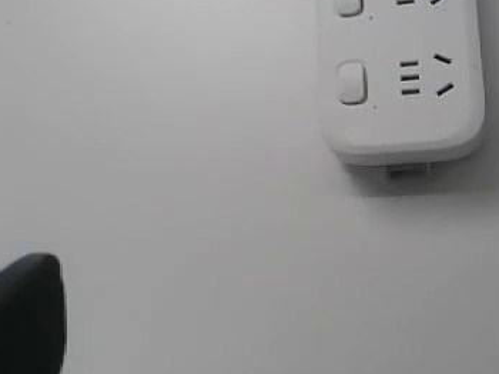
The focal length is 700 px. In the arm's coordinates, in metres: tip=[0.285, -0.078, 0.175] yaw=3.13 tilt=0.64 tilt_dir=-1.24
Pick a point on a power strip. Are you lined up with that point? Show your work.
Power strip: pixel (399, 44)
Going straight down, the gripper lands at: (399, 317)
Offset right in the image: about 0.008 m
Offset up in the image: about 0.115 m
Image right, in the arm's axes = (cos(yaw), sin(yaw)) = (cos(3.13), sin(3.13)) = (-1.000, 0.012)
Image up, in the arm's axes = (-sin(yaw), cos(yaw)) = (-0.012, -1.000)
Move = offset right * image right + offset up * image up = 0.008 * (-1.000, 0.012) + 0.115 * (-0.012, -1.000) = (-0.009, -0.115) m
Goal = tip + move = (0.285, -0.078) + (-0.009, -0.115) = (0.276, -0.193) m
Length of the move = sqrt((-0.009)^2 + (-0.115)^2) = 0.115 m
Lined up (within 0.02 m)? 0.115 >= 0.02, so no
